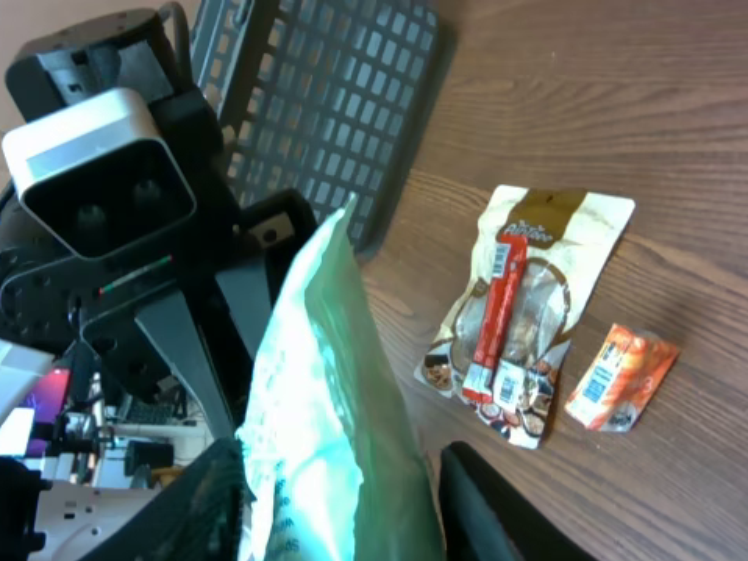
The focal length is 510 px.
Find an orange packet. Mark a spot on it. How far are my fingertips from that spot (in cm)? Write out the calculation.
Where the fingertips would meet: pixel (345, 465), depth ≈ 9.5 cm
Orange packet: pixel (620, 382), depth ≈ 34.0 cm
Ahead = object depth - fingertip depth = 34.0 - 9.5 = 24.5 cm
Right of the fingertips ≈ 18.5 cm
Down from the fingertips ≈ 3.5 cm
Straight-line distance = √(ahead² + right² + down²) = √(24.5² + 18.5² + 3.5²) = 30.9 cm
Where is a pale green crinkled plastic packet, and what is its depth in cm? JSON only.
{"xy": [342, 508], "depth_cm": 7.1}
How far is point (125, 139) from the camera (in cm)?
14.1
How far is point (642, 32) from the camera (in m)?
0.431
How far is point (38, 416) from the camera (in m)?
2.534
